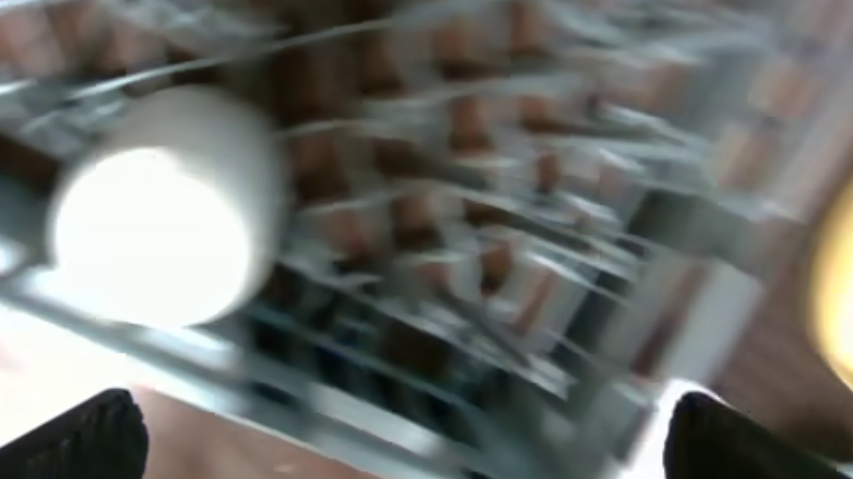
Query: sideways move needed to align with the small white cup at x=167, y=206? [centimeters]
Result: Should be 6.6 cm left.
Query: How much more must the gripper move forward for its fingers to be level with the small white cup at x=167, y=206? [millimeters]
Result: About 86 mm along the axis.
